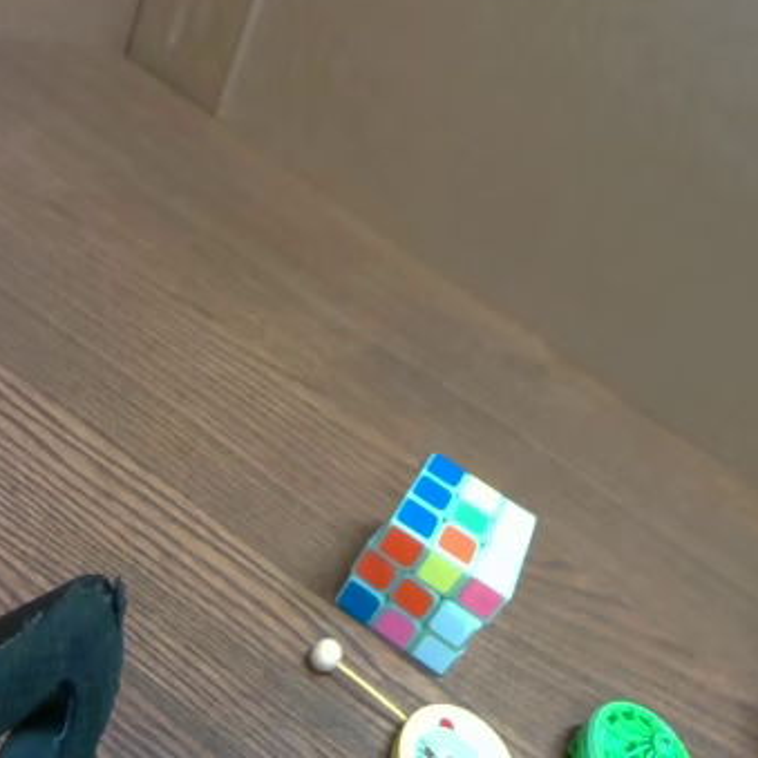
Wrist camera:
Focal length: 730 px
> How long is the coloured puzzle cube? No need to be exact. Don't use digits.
eight centimetres
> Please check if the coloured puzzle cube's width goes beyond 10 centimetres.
no
